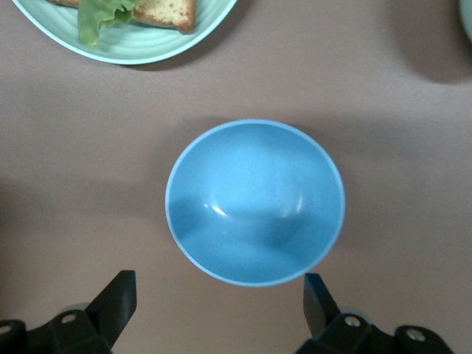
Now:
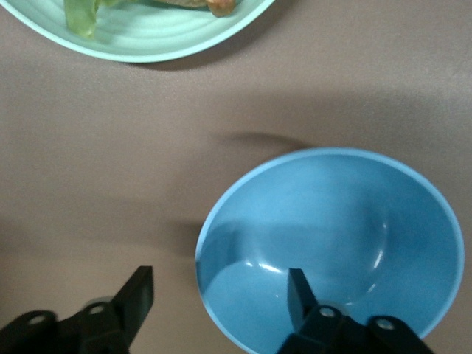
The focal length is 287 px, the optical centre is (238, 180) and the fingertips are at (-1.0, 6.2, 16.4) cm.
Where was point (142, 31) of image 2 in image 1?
[131, 43]
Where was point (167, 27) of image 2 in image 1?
[148, 40]
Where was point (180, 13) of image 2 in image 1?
[157, 31]
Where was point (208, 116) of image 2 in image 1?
[178, 104]
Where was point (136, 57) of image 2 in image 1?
[126, 61]
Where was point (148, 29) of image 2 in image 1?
[135, 41]
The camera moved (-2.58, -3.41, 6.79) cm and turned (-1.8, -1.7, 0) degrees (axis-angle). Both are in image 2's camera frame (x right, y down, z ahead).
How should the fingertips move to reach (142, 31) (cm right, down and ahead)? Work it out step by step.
Match in image 1: (131, 43)
Lens distortion: small
Corrected for the turn = (131, 43) rotated by (1.8, 1.7, 0) degrees = (139, 33)
Shift in x = 139 − 142 = -3 px, too small to triangulate
Depth ≈ 16.1 cm
Right of the camera = (x − centre x) × depth / focal length = (142 − 238) × 16.1 / 287 = -5.4 cm
Down from the camera = (y − centre y) × depth / focal length = (31 − 180) × 16.1 / 287 = -8.4 cm
From the fingertips = (right, down, depth) − fingertips = (-5.4, -8.4, 16.1) − (-1.0, 6.2, 16.4) = (-4.4, -14.6, -0.3) cm
Would closing now pinch that exact spot? no
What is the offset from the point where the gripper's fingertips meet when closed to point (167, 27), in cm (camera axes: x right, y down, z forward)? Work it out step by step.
Match in image 1: (148, 40)
Lens distortion: small
Corrected for the turn = (148, 40) rotated by (1.8, 1.7, 0) degrees = (156, 30)
Shift in x = 156 − 167 = -11 px
Pixels from centre = 156 − 238 = -82 px
Depth = (focal length × move right − pixels from centre × move ahead) / shift = (287 × (-2.58) − (-82) × 6.79) / (-11) = (-740.46 − (-556.78)) / (-11) = -183.68 / (-11) = 16.7 cm
Right of the camera = (x − centre x) × depth / focal length = (167 − 238) × 16.7 / 287 = -4.1 cm
Down from the camera = (y − centre y) × depth / focal length = (27 − 180) × 16.7 / 287 = -8.9 cm
From the fingertips = (right, down, depth) − fingertips = (-4.1, -8.9, 16.7) − (-1.0, 6.2, 16.4) = (-3.1, -15.1, 0.3) cm
Would closing now pinch that exact spot? no
